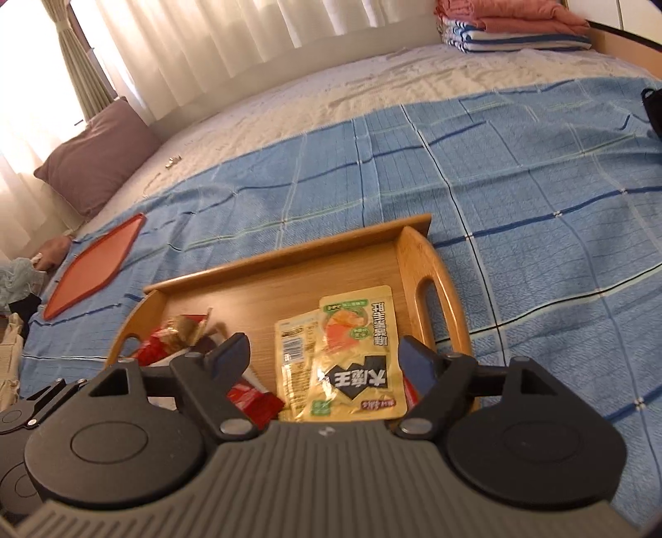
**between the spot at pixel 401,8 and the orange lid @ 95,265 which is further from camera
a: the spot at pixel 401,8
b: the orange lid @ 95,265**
a

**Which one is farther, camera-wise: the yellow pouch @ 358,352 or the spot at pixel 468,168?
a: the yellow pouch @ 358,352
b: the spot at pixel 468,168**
b

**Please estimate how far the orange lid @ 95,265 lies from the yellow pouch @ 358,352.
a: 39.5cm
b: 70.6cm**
b

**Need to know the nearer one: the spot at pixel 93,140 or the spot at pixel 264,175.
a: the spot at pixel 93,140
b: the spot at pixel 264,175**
b

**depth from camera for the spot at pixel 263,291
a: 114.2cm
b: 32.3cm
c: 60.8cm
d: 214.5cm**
b

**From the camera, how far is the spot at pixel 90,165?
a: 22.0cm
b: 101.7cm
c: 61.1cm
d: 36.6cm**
b

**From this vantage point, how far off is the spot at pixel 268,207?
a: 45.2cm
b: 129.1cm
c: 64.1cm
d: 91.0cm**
a

